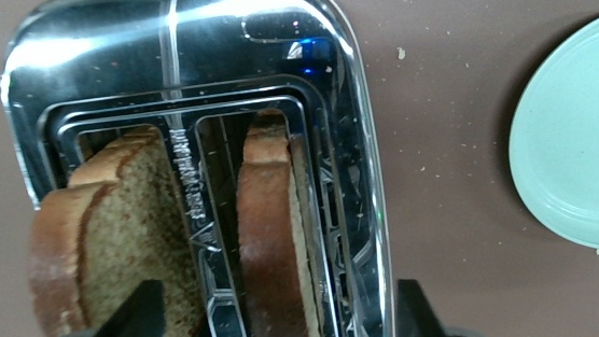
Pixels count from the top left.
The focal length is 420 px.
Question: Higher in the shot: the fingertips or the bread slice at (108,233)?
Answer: the bread slice at (108,233)

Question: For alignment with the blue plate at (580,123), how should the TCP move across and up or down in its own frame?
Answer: 22.8 cm right, 5.5 cm up

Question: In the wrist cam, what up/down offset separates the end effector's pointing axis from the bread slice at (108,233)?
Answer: 2.4 cm up

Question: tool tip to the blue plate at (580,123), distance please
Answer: around 29.2 cm

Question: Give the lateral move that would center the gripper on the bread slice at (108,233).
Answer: 6.6 cm left

